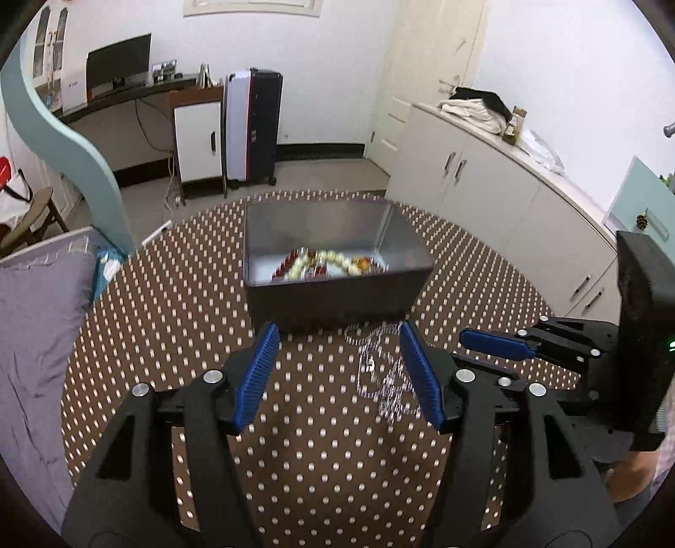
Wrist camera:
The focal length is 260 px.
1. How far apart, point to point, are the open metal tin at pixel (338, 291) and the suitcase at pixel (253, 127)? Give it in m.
1.500 m
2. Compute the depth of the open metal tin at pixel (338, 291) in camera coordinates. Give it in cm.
17.4 cm
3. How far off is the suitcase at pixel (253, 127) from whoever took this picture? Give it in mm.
1335 mm
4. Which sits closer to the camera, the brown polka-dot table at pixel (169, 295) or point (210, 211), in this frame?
The brown polka-dot table at pixel (169, 295)
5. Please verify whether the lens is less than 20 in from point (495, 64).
No
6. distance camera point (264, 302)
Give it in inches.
6.4 in
